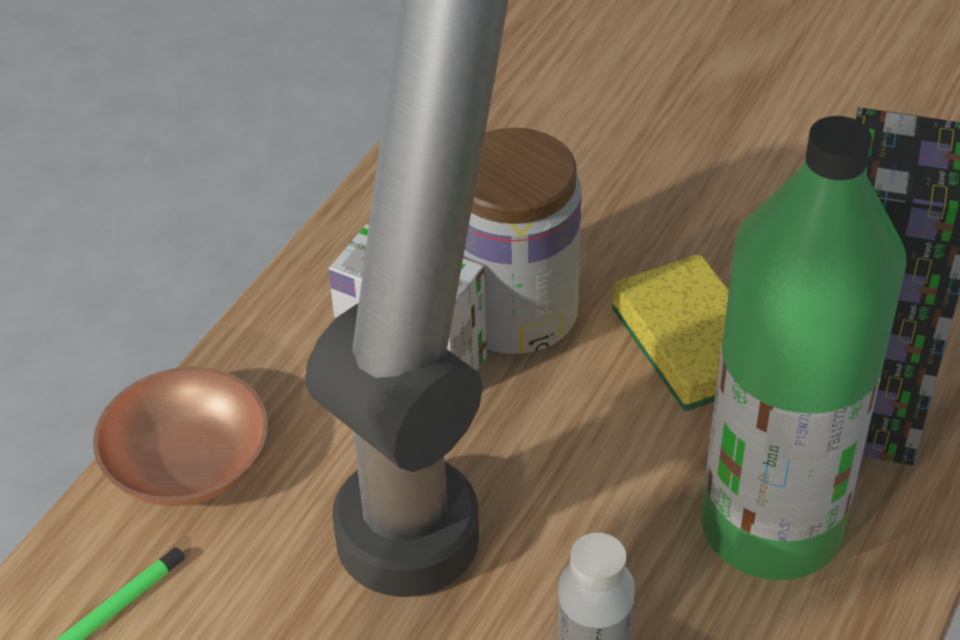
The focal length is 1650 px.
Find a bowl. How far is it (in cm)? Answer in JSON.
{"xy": [180, 435], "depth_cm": 107.6}
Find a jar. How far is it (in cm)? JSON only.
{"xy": [526, 238], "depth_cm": 104.0}
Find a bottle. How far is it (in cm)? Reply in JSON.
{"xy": [801, 360], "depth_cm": 85.2}
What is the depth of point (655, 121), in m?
1.291
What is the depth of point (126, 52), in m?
2.805
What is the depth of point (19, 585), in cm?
100.2
